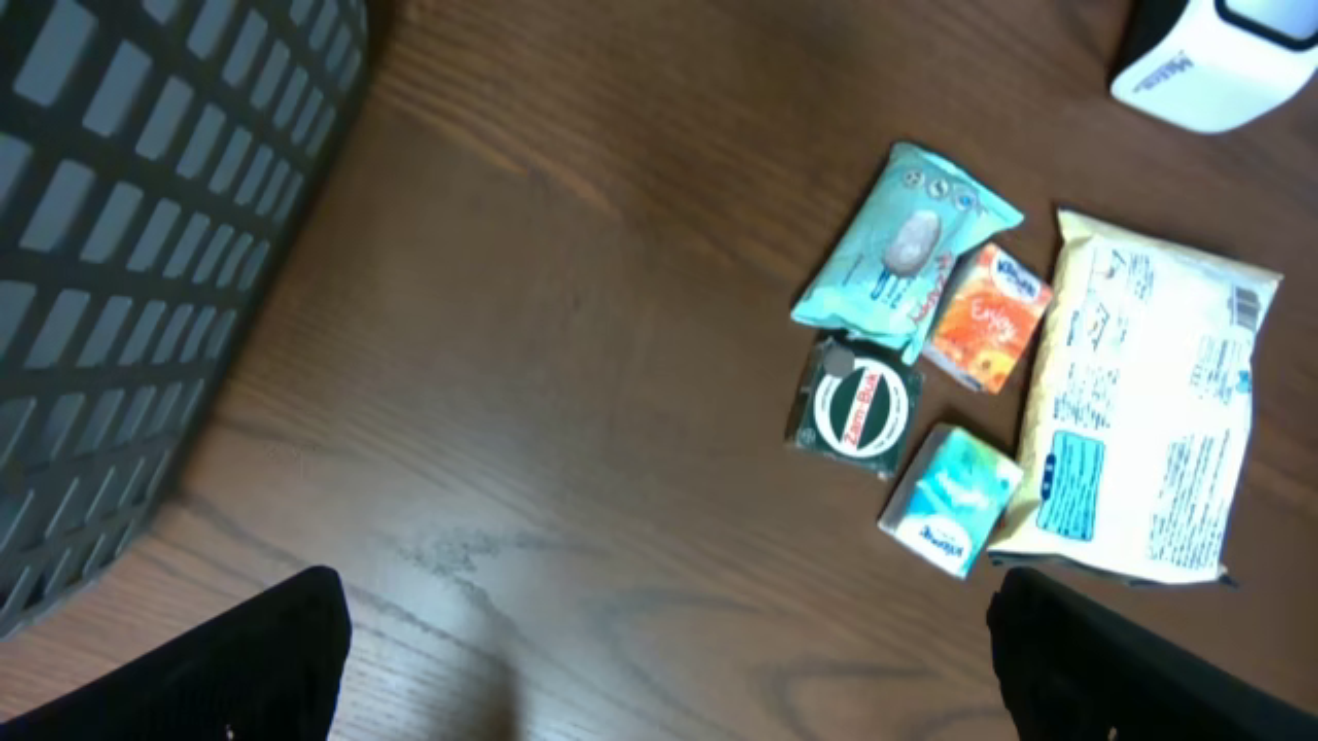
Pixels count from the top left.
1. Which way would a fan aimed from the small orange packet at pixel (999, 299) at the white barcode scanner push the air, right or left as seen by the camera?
Right.
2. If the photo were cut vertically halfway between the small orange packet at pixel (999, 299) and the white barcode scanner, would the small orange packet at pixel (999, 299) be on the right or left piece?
Left.
